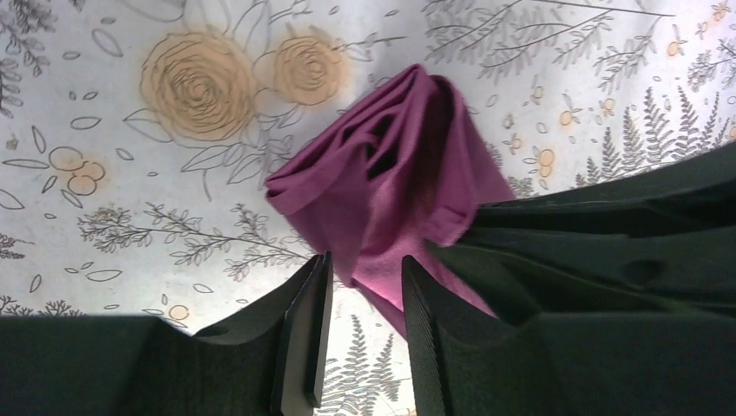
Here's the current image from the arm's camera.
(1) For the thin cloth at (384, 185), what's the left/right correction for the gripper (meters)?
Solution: right by 0.008 meters
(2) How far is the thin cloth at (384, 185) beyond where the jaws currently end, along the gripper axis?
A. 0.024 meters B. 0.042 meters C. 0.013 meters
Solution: C
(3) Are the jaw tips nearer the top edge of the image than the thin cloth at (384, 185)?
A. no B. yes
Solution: A
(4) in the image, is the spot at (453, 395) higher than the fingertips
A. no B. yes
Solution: A
